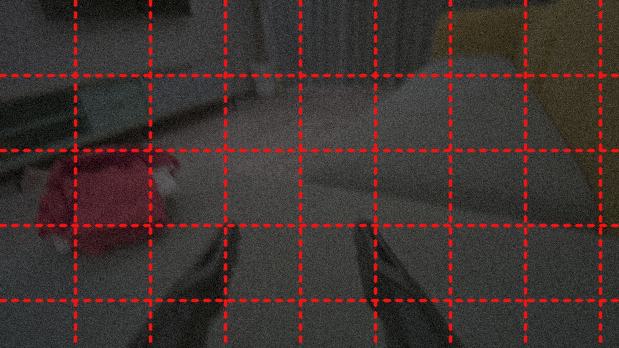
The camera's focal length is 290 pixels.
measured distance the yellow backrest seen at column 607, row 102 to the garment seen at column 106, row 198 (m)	0.92
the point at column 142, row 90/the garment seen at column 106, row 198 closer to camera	garment seen at column 106, row 198
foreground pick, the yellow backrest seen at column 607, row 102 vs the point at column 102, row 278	point at column 102, row 278
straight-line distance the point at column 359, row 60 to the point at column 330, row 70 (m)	0.42
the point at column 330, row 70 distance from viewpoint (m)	4.01
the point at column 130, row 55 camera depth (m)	2.37
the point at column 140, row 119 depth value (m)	2.14
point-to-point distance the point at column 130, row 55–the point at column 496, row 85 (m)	2.58
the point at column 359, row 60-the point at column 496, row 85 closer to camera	point at column 496, row 85
